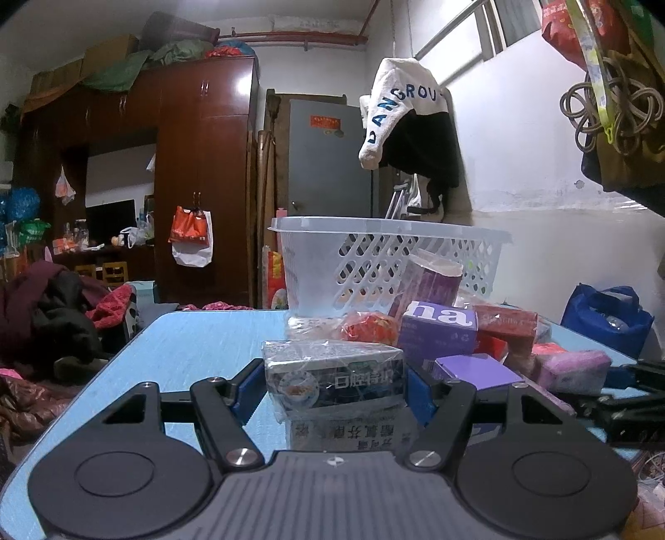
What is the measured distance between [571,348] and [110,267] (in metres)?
2.84

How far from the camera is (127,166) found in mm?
2329

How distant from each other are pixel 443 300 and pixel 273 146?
9.110 ft

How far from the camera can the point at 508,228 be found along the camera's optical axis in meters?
1.01

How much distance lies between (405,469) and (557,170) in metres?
1.04

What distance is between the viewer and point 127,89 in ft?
5.77

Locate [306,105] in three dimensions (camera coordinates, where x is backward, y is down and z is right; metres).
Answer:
(-2.410, -1.712, -0.232)

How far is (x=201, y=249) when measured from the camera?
2.19 metres

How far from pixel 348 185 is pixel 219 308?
184.8cm

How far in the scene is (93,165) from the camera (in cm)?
224.5

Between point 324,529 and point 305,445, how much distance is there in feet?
0.32

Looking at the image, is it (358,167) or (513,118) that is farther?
(358,167)

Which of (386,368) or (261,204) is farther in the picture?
(261,204)

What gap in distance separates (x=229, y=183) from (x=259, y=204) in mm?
396

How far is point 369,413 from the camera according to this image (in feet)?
0.44

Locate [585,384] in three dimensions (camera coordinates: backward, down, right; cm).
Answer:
(-16.3, 6.5, 18.5)

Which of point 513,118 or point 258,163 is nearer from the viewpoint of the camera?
point 513,118

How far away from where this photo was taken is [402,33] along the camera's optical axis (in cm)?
159.5

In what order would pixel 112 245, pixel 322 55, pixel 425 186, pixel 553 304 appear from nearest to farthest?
pixel 553 304 → pixel 425 186 → pixel 112 245 → pixel 322 55

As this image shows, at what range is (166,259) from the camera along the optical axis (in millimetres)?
2196

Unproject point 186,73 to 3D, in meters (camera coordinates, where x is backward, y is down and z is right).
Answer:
(-1.858, -1.837, -1.207)

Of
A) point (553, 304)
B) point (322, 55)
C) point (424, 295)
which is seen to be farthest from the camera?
point (322, 55)

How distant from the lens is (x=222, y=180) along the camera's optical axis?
215.6cm
